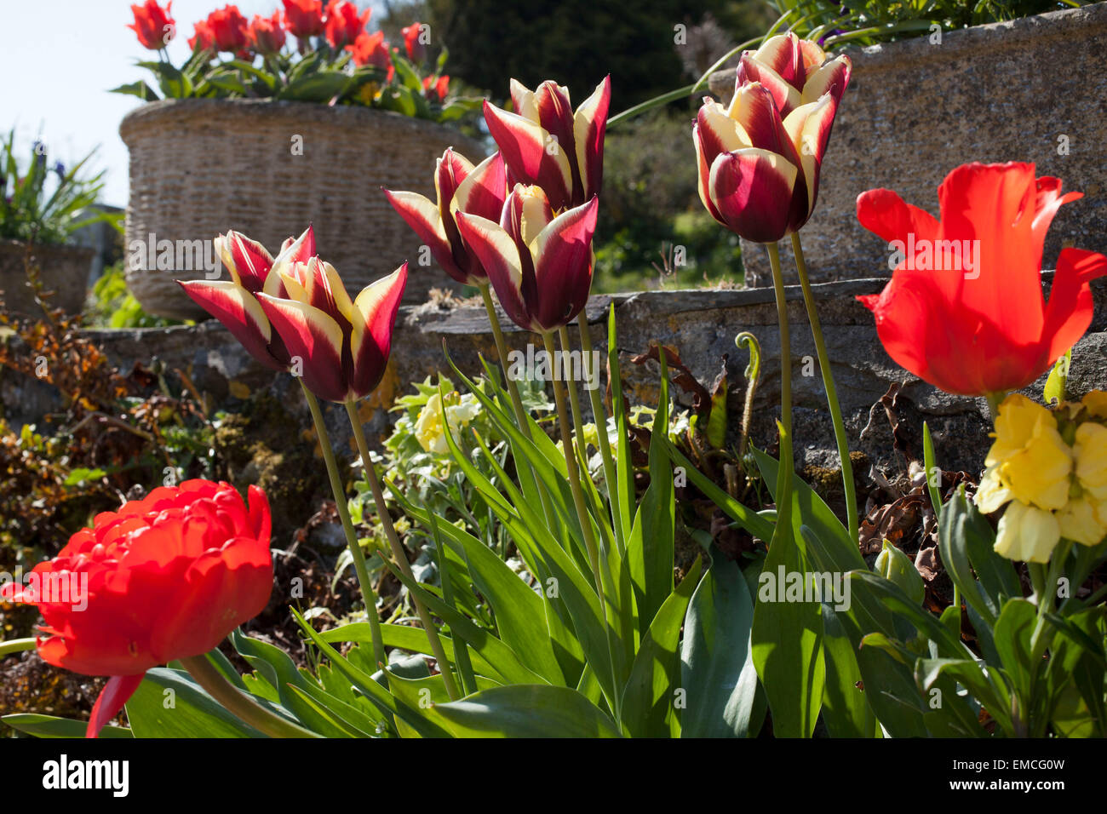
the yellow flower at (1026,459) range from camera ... 45.9cm
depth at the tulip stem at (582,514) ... 57.6cm
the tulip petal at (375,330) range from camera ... 56.1cm
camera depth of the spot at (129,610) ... 49.0cm
